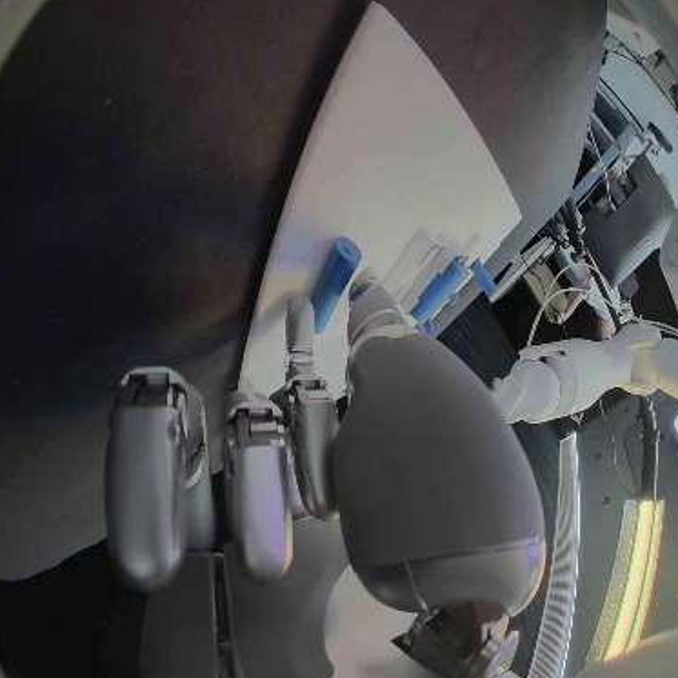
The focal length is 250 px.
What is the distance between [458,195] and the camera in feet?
0.497

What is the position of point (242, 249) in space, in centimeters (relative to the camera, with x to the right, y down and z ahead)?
(-3.9, -3.0, 9.4)

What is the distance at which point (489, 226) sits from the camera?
239 millimetres

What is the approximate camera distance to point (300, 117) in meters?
0.068

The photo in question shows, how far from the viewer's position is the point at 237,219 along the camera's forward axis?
0.083m

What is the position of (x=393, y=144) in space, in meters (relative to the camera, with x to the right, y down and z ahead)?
(0.022, -0.066, 0.091)

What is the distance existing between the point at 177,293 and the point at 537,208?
519 mm

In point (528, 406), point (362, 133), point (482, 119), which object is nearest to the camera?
point (362, 133)

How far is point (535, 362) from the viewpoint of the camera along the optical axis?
0.331m

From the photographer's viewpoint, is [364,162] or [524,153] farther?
[524,153]

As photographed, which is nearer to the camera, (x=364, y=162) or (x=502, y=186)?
(x=364, y=162)

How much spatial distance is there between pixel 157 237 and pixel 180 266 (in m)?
0.015

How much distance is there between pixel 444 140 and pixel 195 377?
171 mm

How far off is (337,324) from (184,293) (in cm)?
12.2

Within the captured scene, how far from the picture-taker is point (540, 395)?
1.005 ft

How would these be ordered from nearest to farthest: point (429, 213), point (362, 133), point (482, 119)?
point (362, 133) → point (482, 119) → point (429, 213)

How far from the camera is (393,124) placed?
8.2 centimetres

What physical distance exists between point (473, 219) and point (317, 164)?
7.15 inches

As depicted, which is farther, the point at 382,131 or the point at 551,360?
the point at 551,360

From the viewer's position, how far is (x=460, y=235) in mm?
207

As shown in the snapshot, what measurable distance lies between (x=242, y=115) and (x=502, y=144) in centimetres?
17.5

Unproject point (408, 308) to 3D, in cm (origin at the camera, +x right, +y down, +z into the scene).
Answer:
(6.2, -2.3, 21.6)

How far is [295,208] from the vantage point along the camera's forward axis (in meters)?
0.088
